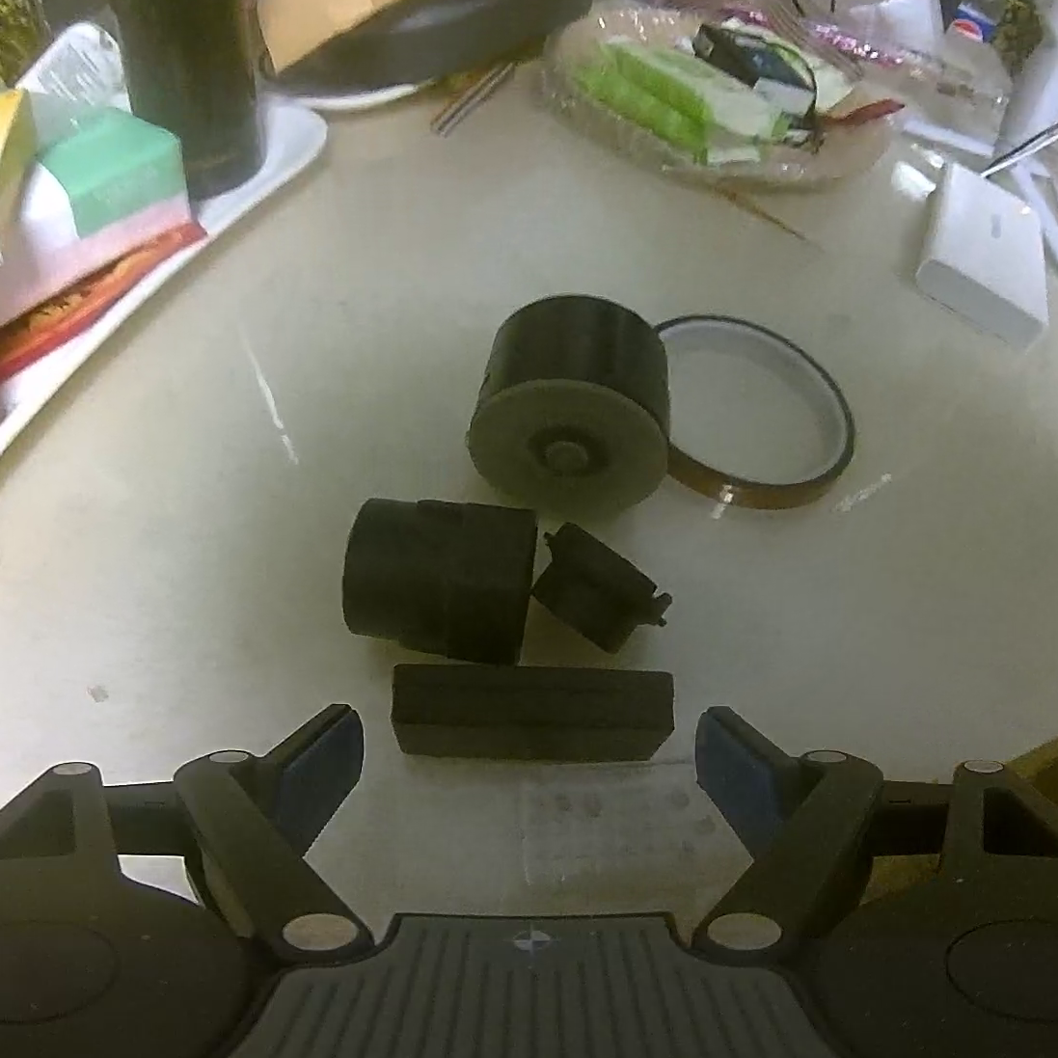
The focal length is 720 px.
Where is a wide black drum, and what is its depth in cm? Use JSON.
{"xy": [571, 409], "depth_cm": 19.1}
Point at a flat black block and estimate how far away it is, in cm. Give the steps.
Position in the image: (532, 712)
Endpoints: (391, 709), (673, 718)
Size in pixels = √((673 − 391)² + (718 − 709)²) = 282 px
True size ≈ 6.6 cm
Depth = focal length × true size / size in pixels = 720 × 6.6 / 282 = 16.9 cm
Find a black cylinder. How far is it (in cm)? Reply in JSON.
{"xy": [441, 578], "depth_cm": 17.4}
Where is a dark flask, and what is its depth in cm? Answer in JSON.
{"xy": [182, 49], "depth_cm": 23.9}
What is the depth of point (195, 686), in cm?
19.5
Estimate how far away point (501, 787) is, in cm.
18.9
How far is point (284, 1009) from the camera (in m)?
0.049
